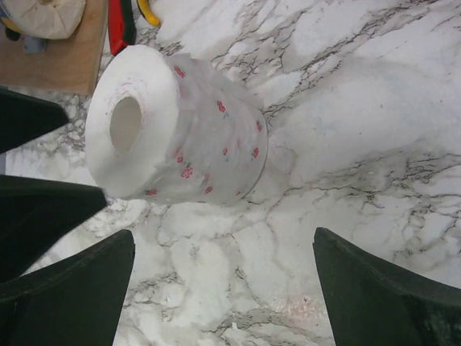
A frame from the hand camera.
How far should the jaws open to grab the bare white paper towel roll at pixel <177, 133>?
About 106 millimetres across.

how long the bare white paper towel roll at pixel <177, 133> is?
Around 152 millimetres long.

